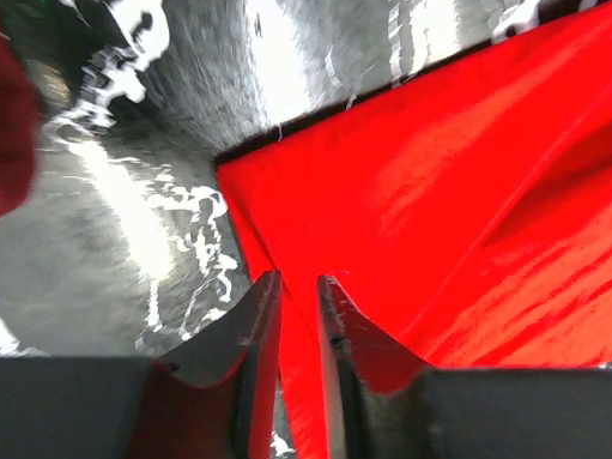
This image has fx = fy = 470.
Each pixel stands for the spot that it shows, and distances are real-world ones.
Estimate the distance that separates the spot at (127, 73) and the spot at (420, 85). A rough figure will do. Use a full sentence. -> The actual distance between the spot at (127, 73) and the spot at (420, 85) is close to 0.11 m.
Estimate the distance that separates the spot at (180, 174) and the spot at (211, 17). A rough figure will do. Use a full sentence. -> The actual distance between the spot at (180, 174) and the spot at (211, 17) is close to 0.06 m.
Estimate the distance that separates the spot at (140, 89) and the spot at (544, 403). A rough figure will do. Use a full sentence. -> The actual distance between the spot at (140, 89) and the spot at (544, 403) is close to 0.16 m.
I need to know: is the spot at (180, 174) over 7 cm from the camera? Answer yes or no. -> yes
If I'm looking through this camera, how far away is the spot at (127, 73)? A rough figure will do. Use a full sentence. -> The range from the camera to the spot at (127, 73) is 0.16 m.
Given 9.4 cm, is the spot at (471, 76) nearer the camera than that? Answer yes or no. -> no
